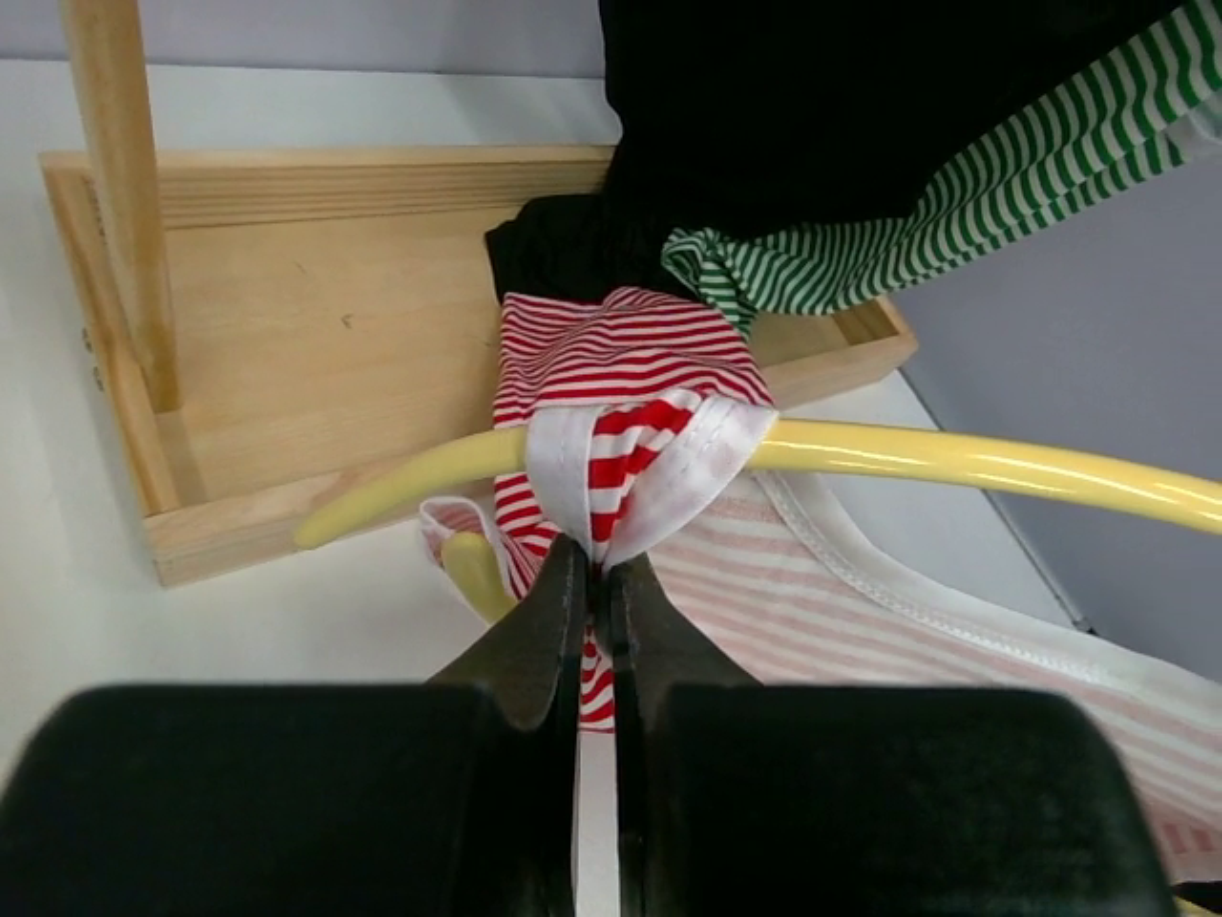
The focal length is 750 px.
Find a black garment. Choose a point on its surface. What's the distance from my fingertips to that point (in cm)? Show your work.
Where the fingertips would meet: at (604, 562), depth ≈ 14.9 cm
Black garment: at (575, 247), depth ≈ 55.7 cm
Forward = object depth − fingertip depth = 55.7 − 14.9 = 40.8 cm
Right of the fingertips ≈ -2.7 cm
Down from the fingertips ≈ -18.3 cm
Total distance = √(forward² + right² + down²) = √(40.8² + (-2.7)² + (-18.3)²) = 44.8 cm
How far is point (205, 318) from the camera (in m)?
0.428
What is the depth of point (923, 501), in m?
0.607
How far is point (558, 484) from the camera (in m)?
0.137
